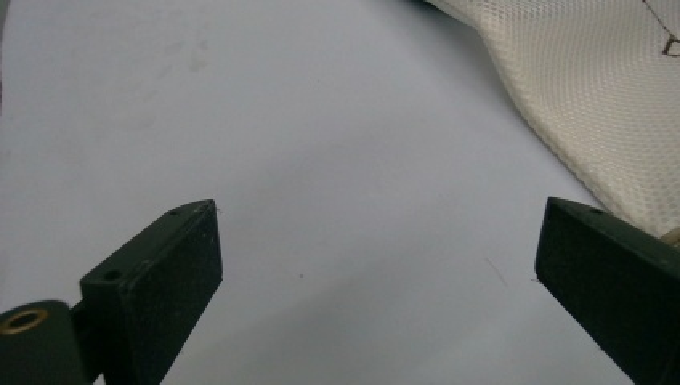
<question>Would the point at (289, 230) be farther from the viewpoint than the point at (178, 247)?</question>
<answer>Yep.</answer>
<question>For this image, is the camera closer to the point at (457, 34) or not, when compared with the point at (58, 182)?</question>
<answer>Nope.</answer>
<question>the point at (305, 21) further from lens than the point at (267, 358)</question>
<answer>Yep.</answer>
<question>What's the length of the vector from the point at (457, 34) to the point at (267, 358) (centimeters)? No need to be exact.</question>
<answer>The actual distance between the point at (457, 34) and the point at (267, 358) is close to 22 centimeters.</answer>
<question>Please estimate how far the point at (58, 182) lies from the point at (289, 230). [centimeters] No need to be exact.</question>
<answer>distance from the point at (58, 182) to the point at (289, 230) is roughly 14 centimeters</answer>
